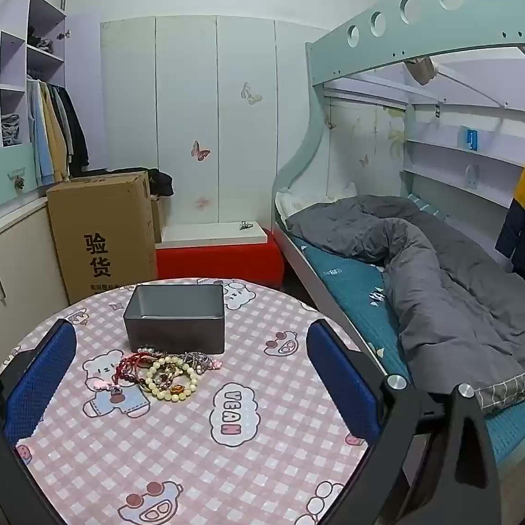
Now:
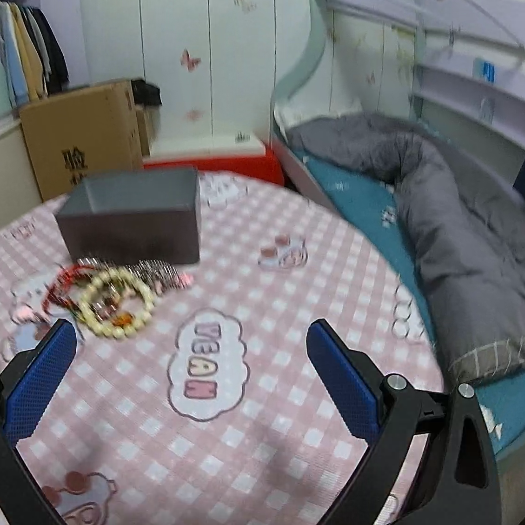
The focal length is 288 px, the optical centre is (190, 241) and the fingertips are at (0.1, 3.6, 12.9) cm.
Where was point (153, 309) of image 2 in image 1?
[196, 383]
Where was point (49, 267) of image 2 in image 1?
[110, 351]
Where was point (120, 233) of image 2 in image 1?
[168, 331]
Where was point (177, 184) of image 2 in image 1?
[210, 299]
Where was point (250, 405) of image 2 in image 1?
[262, 437]
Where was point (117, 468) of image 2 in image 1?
[182, 477]
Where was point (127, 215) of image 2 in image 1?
[178, 322]
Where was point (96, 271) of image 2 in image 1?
[155, 358]
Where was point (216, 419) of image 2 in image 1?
[242, 445]
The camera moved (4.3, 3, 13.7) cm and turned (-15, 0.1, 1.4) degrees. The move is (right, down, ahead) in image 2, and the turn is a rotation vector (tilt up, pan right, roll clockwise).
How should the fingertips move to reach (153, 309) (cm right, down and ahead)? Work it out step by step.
Match in image 1: (196, 383)
Lens distortion: too large to triangulate
Estimated depth ~ 24.6 cm
Right of the camera ~ -3.2 cm
Down from the camera ~ 6.0 cm
Offset = (right, down, depth) - fingertips = (-3.2, 6.0, 24.6) - (0.1, 3.6, 12.9) = (-3.3, 2.4, 11.7) cm
Between the fingers? no
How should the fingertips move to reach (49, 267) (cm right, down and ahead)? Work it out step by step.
Match in image 1: (110, 351)
Lens distortion: too large to triangulate
Estimated depth ~ 30.3 cm
Right of the camera ~ -16.3 cm
Down from the camera ~ 2.9 cm
Offset = (right, down, depth) - fingertips = (-16.3, 2.9, 30.3) - (0.1, 3.6, 12.9) = (-16.4, -0.7, 17.4) cm
Between the fingers? no
